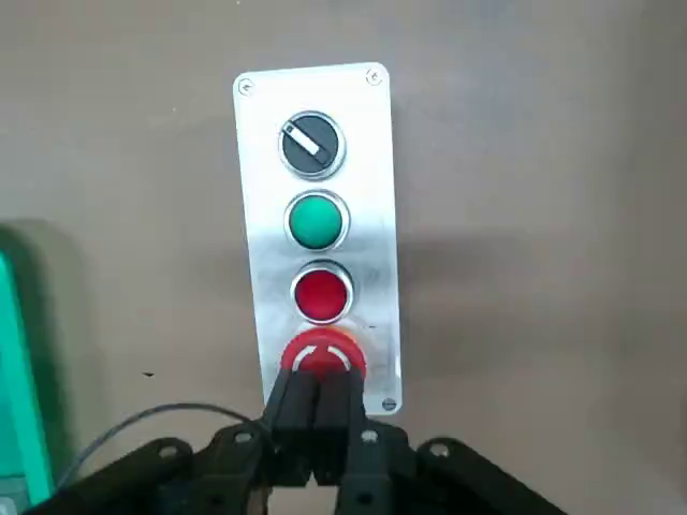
Input: What's the distance to the green button at (316, 223) from the camera position? In meters, please. No need to be exact. Number only.
Output: 0.18
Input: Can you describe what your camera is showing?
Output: Your black gripper is at a silvery control panel with a rotary knob and several push buttons, set on a plain brownish-grey surface with part of a green object at the left edge.
Input: What's the depth of the white button box at (370, 214) in this frame? In meters, please. No need to be exact. Number only.
Output: 0.19
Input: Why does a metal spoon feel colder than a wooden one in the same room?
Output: Metal conducts heat away from your skin faster than wood does, so it feels colder even at the same temperature.
Input: What's the camera's distance to the red emergency stop button at (322, 351)? In meters, please. No need to be exact. Number only.
Output: 0.18
Input: Which object has the greater depth, the smaller red button at (322, 295) or point (18, 114)?
Output: point (18, 114)
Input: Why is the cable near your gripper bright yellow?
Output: The cable isn't yellow; it's dark grey.
